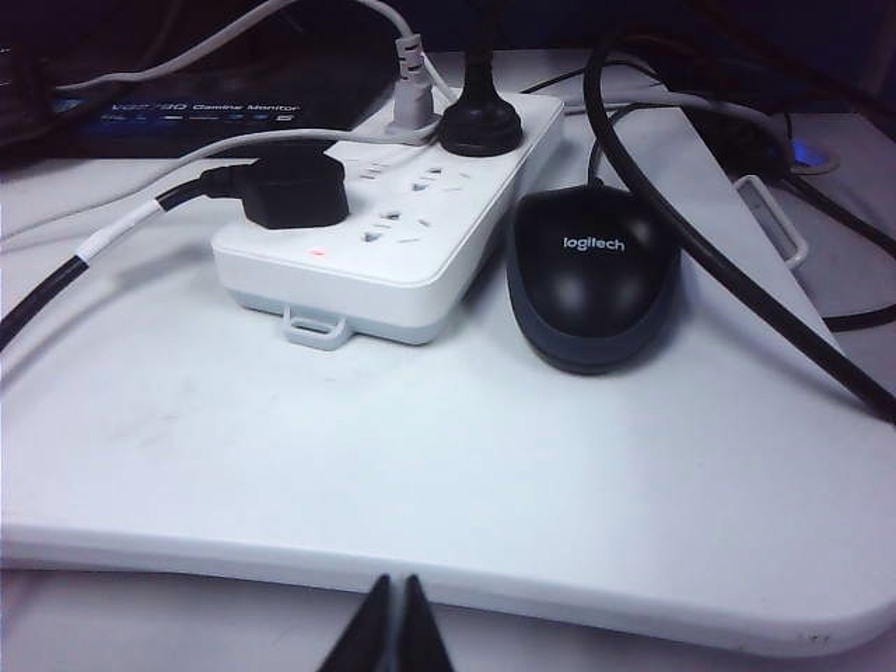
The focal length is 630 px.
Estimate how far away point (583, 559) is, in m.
0.156
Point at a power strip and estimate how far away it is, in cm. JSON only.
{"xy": [399, 226], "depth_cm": 23.1}
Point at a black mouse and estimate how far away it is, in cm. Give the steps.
Position in the image: (591, 280)
Opposite edges: (507, 277), (676, 277)
Size in pixels = 676 - 507 = 169 px
Actual size ≈ 5.5 cm
Depth = focal length · actual size / size in pixels = 630 · 5.5 / 169 = 20.5 cm
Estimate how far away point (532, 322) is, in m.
0.203
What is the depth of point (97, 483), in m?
0.176
